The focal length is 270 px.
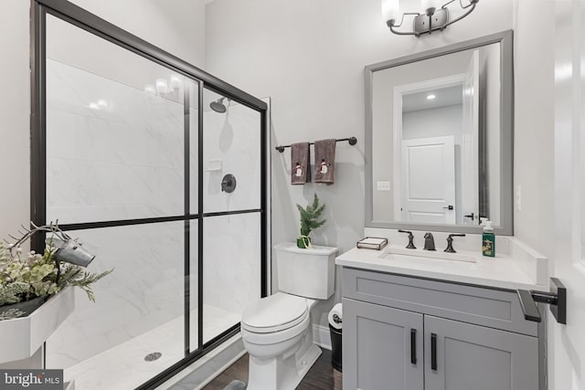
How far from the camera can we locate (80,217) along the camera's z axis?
1.74m

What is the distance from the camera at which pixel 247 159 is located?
2340 millimetres

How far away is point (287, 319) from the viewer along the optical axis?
61.2 inches

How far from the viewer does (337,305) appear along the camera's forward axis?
1.84 meters

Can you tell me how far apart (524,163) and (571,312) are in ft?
3.56

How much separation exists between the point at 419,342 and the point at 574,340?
2.91 ft

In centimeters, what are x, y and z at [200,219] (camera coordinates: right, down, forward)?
(-63, 17, 186)

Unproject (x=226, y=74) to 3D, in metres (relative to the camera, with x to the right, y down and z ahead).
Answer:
(-0.63, -1.14, 2.58)

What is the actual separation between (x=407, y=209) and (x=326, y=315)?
100 centimetres

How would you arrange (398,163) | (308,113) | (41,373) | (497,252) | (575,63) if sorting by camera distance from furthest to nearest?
1. (308,113)
2. (398,163)
3. (497,252)
4. (41,373)
5. (575,63)

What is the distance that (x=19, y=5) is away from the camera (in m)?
1.46

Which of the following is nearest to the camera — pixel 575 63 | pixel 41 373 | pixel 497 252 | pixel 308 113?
pixel 575 63

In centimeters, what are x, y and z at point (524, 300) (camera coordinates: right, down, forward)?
(51, 23, 60)

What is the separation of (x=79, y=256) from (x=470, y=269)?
1.58 meters

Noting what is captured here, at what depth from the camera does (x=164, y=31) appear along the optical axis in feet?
7.55

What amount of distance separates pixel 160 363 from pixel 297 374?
863mm

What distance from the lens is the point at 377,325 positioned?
4.42ft

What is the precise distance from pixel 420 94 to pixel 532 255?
1.11 m

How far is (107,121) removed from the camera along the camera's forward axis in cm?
185

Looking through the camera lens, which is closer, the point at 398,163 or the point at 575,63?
the point at 575,63

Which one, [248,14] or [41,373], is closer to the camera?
[41,373]

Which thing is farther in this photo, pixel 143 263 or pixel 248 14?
pixel 248 14

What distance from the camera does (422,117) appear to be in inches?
67.1
